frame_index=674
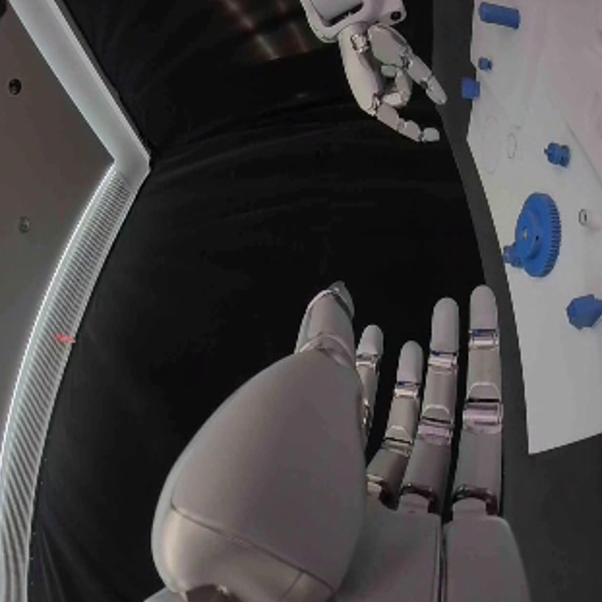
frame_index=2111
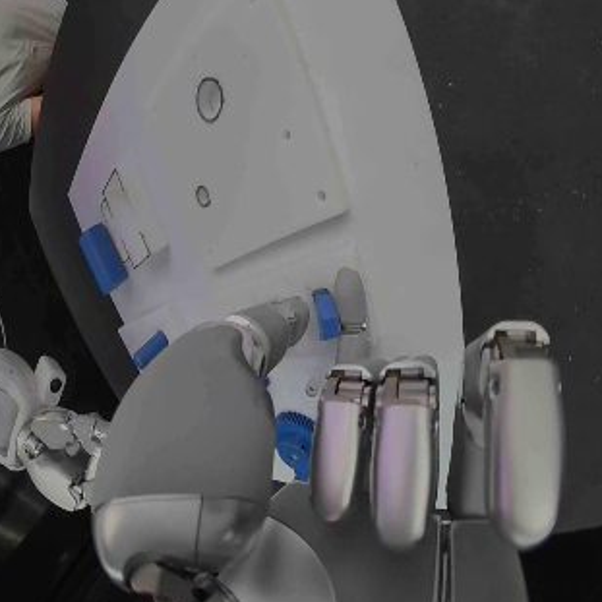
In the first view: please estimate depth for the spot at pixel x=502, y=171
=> About 254 mm
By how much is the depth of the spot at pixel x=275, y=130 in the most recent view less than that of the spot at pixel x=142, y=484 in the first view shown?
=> 518 mm
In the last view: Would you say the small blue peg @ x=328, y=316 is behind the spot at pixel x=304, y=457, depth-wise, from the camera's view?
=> No
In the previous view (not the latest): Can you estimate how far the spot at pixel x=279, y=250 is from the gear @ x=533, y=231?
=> About 702 mm
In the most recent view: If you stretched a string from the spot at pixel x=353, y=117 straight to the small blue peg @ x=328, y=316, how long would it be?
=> About 84 mm
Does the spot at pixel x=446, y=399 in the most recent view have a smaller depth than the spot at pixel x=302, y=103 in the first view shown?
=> Yes
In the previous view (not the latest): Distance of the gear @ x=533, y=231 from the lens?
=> About 174 mm
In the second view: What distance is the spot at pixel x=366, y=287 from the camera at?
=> About 150 mm
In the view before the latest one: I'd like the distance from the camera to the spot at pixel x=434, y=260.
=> About 644 mm
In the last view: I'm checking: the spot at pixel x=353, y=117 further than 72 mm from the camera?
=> Yes
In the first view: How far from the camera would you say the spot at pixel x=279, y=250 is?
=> About 819 mm
